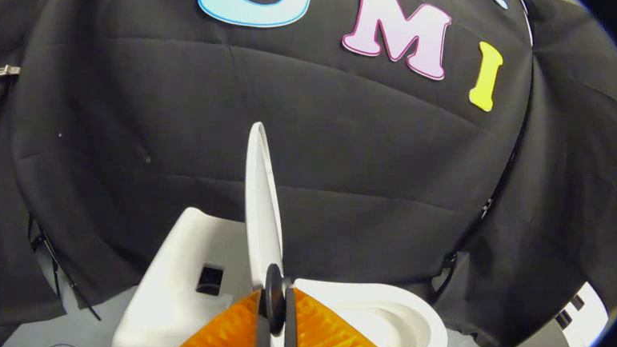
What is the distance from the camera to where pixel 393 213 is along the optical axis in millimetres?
882

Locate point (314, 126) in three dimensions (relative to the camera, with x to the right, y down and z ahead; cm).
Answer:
(1.7, -14.3, 69.1)

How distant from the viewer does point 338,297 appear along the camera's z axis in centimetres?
57.0

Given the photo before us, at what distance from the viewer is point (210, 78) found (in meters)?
0.567

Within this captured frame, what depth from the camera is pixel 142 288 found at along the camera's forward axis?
24.6 cm

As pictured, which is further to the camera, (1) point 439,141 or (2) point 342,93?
(1) point 439,141

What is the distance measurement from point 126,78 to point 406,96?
772 millimetres

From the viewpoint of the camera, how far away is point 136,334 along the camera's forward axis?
18.2cm

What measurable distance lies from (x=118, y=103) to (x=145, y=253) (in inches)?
21.59

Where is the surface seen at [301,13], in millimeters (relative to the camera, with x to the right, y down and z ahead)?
(-4, -479, 561)

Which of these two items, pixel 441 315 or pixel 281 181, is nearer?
pixel 281 181

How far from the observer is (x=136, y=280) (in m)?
0.735

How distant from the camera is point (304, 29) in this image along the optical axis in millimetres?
584

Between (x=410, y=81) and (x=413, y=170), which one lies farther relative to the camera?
(x=413, y=170)

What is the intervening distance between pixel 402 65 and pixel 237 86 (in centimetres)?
47.7

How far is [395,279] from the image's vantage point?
1060 mm

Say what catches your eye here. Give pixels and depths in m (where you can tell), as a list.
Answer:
- thin white lid (261,202)
- small white toilet (162,291): 0.259 m

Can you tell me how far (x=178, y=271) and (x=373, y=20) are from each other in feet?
2.669
